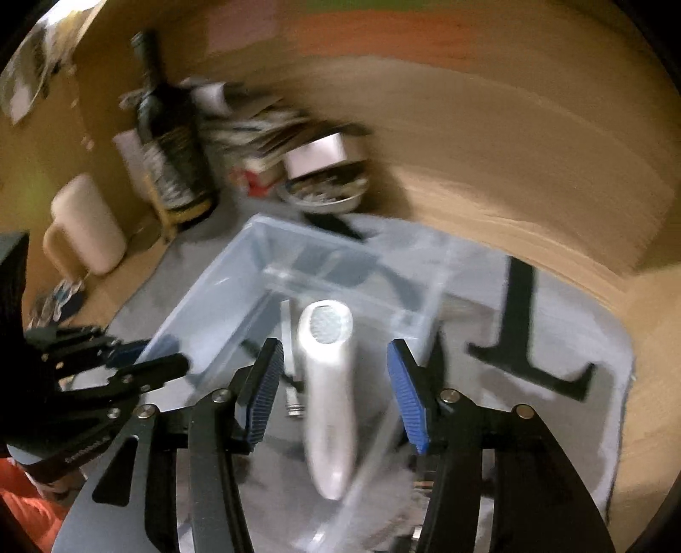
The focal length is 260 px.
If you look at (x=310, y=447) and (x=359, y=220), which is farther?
(x=359, y=220)

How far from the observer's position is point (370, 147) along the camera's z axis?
0.311 m

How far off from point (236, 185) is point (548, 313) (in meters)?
0.415

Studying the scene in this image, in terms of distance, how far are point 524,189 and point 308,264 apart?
26.8cm

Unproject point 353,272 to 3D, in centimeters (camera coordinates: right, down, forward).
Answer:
(1.6, -0.7, 21.5)

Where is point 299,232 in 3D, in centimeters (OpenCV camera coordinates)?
(-2.7, -3.9, 20.4)

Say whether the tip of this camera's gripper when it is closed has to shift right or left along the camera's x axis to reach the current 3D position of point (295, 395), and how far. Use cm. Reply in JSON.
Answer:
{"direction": "left", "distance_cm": 2.9}

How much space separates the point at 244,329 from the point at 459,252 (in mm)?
248

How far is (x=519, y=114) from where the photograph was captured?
0.602 feet

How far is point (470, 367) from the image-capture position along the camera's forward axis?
0.656 ft

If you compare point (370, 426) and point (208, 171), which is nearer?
point (370, 426)

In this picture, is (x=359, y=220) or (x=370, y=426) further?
(x=359, y=220)

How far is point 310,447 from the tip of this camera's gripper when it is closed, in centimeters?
7.8

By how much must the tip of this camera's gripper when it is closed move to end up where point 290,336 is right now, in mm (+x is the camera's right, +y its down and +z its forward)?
(-38, 10, 89)

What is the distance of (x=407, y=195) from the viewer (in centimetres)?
33.5

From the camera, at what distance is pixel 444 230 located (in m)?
0.339

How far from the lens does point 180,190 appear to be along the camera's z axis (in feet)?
0.822

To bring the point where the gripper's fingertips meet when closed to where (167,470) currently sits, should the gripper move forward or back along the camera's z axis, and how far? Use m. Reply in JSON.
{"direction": "back", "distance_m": 0.078}

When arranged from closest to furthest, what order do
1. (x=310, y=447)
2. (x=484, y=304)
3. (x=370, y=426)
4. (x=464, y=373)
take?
(x=310, y=447) → (x=370, y=426) → (x=464, y=373) → (x=484, y=304)

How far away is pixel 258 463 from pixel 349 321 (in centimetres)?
13.3

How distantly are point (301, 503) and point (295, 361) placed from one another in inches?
4.52

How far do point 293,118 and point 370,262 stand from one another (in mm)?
221

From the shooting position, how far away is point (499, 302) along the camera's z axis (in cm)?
23.9

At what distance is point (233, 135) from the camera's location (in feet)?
0.818

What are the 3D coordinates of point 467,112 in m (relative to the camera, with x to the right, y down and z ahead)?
(0.147, -0.186, 0.217)

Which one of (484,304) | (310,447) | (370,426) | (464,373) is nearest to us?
(310,447)

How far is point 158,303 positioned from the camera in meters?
0.253
